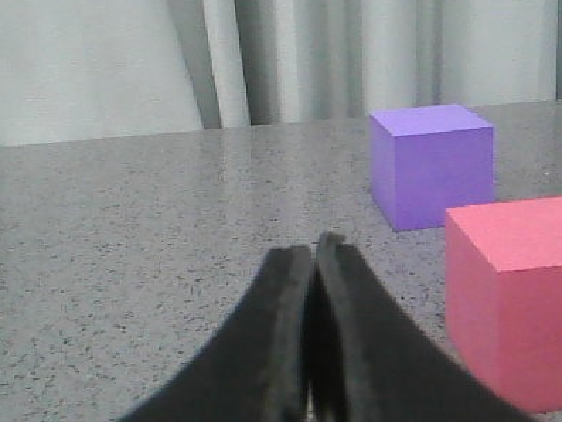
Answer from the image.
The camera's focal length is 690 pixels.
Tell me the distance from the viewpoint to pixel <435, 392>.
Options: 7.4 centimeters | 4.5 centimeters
7.4 centimeters
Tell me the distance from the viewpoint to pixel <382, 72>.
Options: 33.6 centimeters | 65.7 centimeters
65.7 centimeters
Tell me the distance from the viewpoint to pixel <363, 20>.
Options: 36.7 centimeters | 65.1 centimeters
65.1 centimeters
